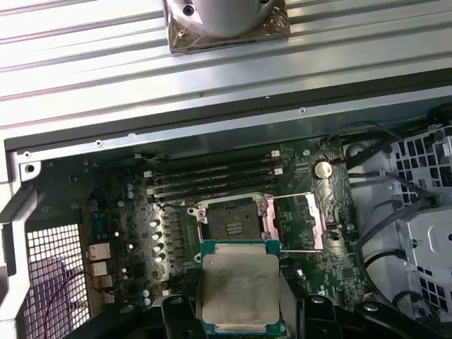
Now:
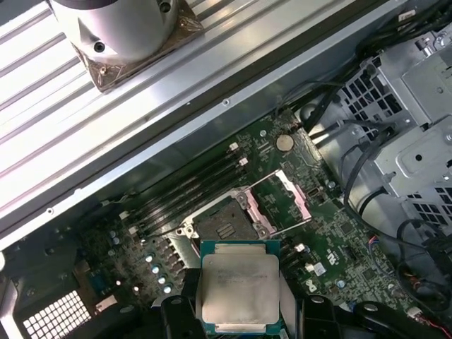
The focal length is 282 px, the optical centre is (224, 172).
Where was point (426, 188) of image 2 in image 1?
[443, 270]
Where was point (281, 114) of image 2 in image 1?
[330, 142]
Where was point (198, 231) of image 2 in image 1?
[208, 217]
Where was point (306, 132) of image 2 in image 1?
[347, 168]
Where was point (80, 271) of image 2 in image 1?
[87, 208]
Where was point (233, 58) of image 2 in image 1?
[307, 71]
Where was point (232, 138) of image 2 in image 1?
[276, 146]
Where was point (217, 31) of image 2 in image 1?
[302, 40]
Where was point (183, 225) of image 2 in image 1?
[197, 206]
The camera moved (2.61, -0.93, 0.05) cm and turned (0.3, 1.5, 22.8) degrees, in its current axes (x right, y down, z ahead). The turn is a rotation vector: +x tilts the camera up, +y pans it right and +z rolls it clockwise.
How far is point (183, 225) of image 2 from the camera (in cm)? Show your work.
In image 1: (197, 206)
Lens distortion: small
Without the rotation = (197, 206) rotated by (-0.3, -1.5, -22.8) degrees = (205, 217)
Disparity in x = 205 − 183 = 22 px
Pixels from centre = 205 − 224 = -19 px
Depth = (focal length × move right − pixels from centre × move ahead) ÷ disparity = (282 × 2.61 − (-19) × 0.05) ÷ 22 = (736.02 − (-0.95)) ÷ 22 = 736.97 ÷ 22 = 33.5 cm
